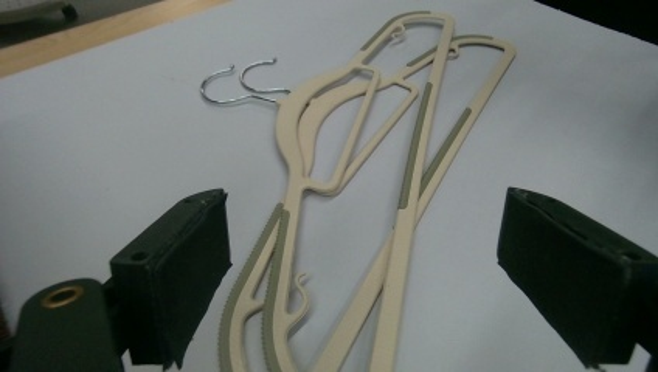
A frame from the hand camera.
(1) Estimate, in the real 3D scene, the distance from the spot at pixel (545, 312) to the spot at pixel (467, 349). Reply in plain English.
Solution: Somewhere around 4.8 in.
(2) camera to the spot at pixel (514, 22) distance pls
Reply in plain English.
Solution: Its depth is about 15.9 in.
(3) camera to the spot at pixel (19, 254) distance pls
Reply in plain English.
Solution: It's 8.0 in away.
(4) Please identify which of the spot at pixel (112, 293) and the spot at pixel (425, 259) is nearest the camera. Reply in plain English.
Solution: Going with the spot at pixel (112, 293).
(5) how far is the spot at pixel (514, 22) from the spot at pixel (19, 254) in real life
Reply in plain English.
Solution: Straight line: 20.4 in.
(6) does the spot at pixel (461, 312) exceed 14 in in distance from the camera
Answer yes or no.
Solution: no
